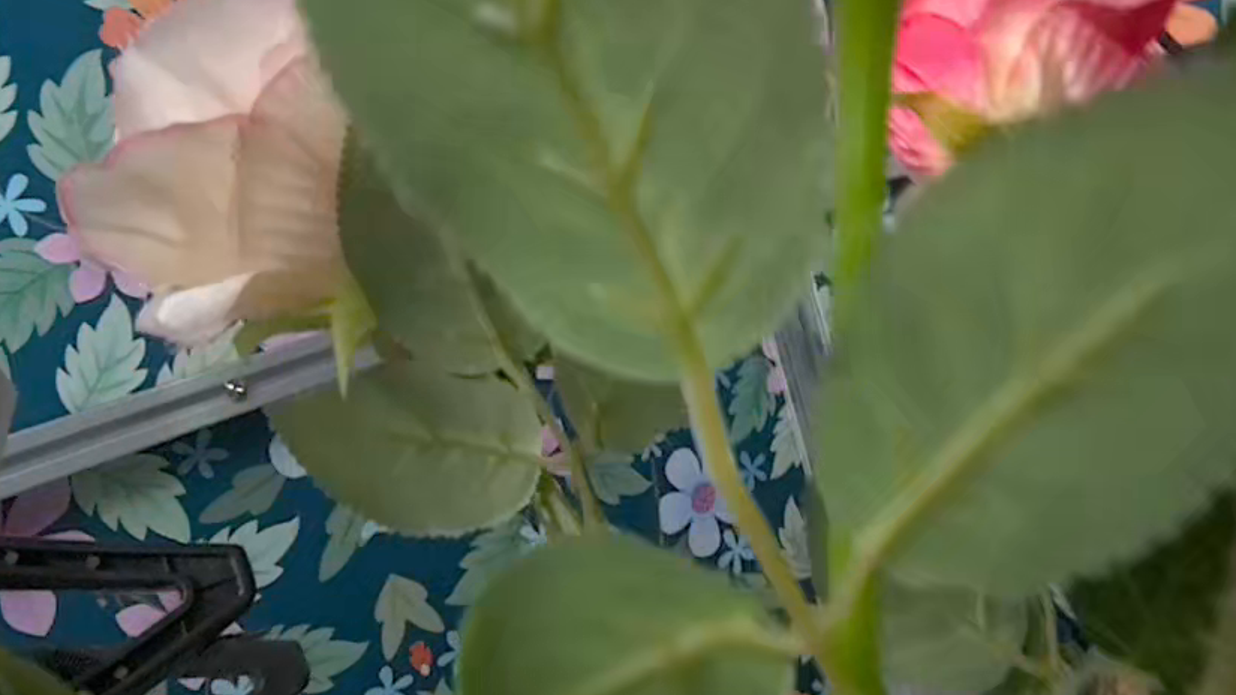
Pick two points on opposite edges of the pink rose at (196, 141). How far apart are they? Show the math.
True span ≈ 6.0 cm
Endpoints: (157, 22), (255, 317)
Span in the image = √((255 - 157)² + (317 - 22)²) = 311 px
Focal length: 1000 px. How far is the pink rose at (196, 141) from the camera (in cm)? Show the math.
Depth = focal length · true span / span in the image = 1000 · 6.0 / 311 = 19.3 cm
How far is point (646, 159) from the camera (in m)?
0.087
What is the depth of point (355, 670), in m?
0.685
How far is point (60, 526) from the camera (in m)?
0.577
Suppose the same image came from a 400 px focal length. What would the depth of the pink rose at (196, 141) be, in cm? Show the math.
Depth = focal length · true span / span in the image = 400 · 6.0 / 311 = 7.7 cm
